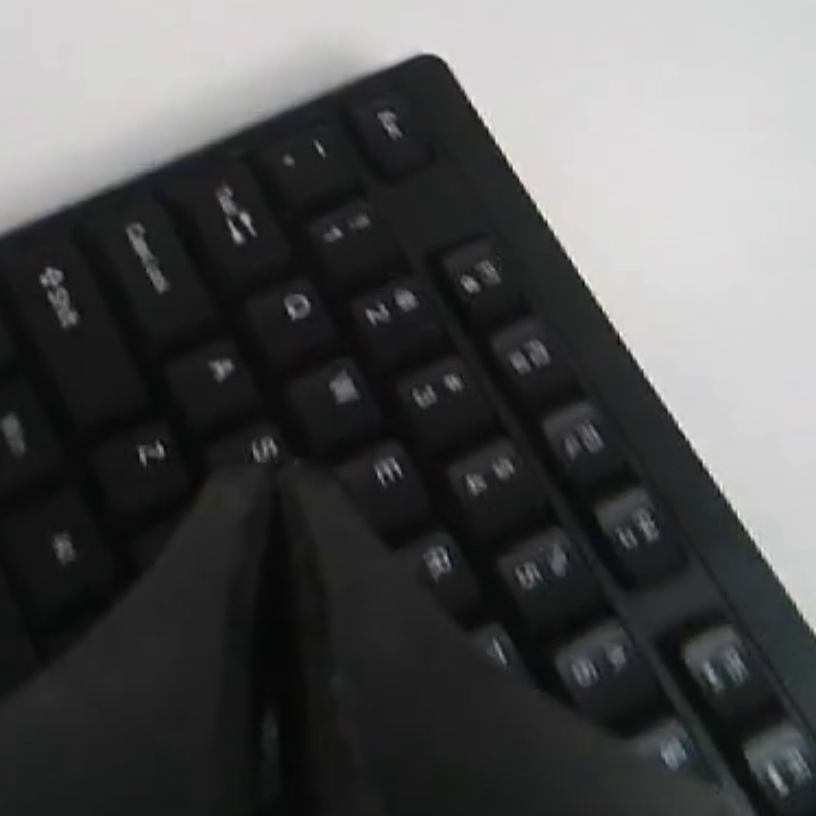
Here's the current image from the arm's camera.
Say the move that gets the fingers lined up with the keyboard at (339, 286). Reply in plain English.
For the TCP to aim directly at the keyboard, the required in-plane correction is 1.5 cm right and 0.2 cm up.
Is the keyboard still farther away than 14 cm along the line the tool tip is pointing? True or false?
false
